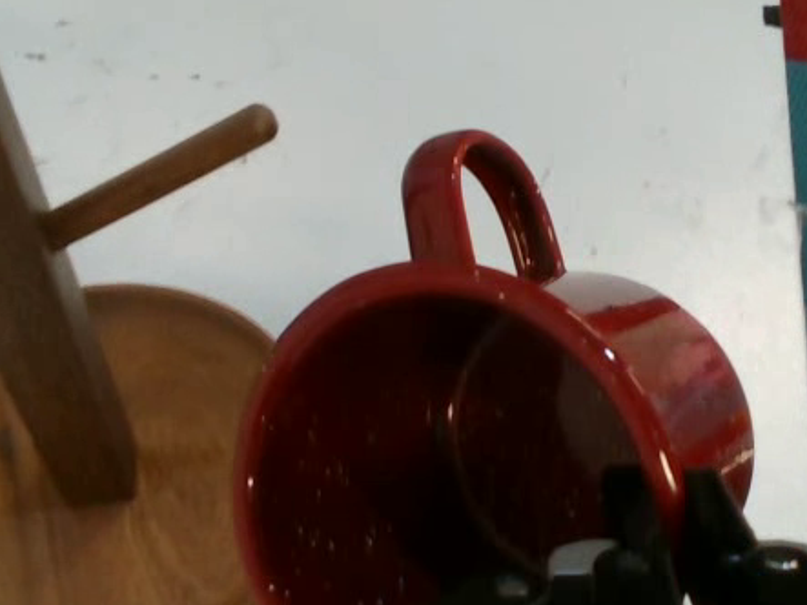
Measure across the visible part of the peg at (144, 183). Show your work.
Real span: about 6.2 cm
Endpoints: (45, 235), (275, 116)
Span in pixels = sqrt((275 - 45)^2 + (235 - 116)^2) = 259 px
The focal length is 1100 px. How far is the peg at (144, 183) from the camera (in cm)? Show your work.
Distance from the camera = focal length * real span / span in pixels = 1100 * 6.2 / 259 = 26.3 cm
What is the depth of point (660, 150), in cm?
48.9
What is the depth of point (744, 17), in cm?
54.1
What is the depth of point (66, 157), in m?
0.462
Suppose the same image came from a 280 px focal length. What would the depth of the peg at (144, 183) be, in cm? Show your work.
Distance from the camera = focal length * real span / span in pixels = 280 * 6.2 / 259 = 6.7 cm
